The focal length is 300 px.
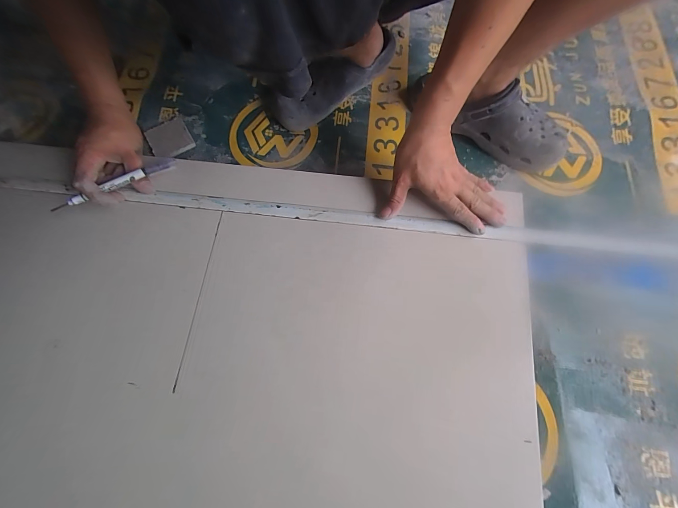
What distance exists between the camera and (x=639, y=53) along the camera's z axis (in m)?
0.57

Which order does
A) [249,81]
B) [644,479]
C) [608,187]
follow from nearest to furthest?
[644,479], [608,187], [249,81]

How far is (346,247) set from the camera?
17.50 inches

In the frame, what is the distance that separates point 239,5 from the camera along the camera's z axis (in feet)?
0.65

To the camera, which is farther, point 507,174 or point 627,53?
point 627,53

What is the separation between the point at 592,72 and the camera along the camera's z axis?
558 millimetres

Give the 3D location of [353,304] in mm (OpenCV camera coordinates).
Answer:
(22, 74, 434)

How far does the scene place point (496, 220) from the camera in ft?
1.32

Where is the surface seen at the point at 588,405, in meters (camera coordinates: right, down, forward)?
(0.331, 0.202, 0.392)

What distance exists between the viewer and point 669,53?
562mm

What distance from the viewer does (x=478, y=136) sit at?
19.27 inches

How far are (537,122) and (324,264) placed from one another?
1.332 feet

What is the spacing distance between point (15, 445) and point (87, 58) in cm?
45.9

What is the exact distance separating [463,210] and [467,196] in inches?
0.87

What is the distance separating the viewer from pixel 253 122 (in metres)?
0.55

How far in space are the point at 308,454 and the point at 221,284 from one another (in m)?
0.25

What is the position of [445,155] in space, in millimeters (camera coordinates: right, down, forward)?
(138, -128, 384)

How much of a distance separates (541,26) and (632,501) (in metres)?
0.59

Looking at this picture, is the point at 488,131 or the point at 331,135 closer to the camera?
the point at 488,131

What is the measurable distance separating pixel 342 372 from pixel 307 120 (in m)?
0.41

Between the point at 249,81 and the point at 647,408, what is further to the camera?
the point at 249,81

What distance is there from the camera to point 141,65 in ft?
1.93

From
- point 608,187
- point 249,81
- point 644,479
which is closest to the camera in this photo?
point 644,479
